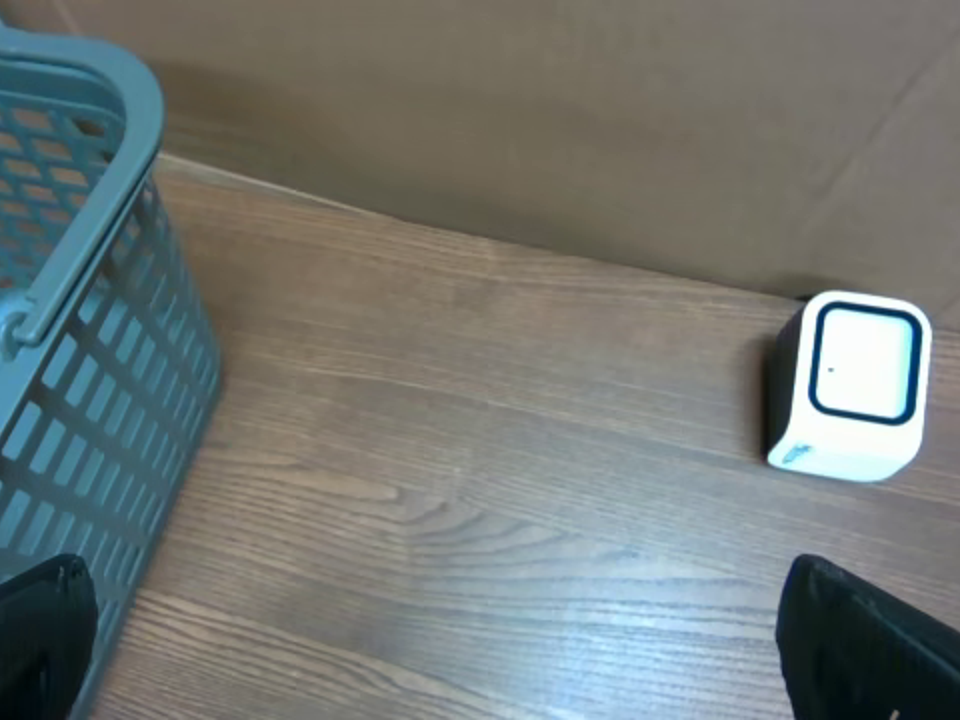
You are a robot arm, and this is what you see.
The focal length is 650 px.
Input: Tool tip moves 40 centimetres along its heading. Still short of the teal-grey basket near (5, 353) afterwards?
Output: No
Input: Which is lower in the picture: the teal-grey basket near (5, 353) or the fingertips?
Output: The fingertips
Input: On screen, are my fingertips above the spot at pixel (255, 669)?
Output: Yes
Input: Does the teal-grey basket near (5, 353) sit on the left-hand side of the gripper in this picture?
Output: Yes
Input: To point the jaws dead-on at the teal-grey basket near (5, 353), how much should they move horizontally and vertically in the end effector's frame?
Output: Left: 18.0 centimetres, down: 4.5 centimetres
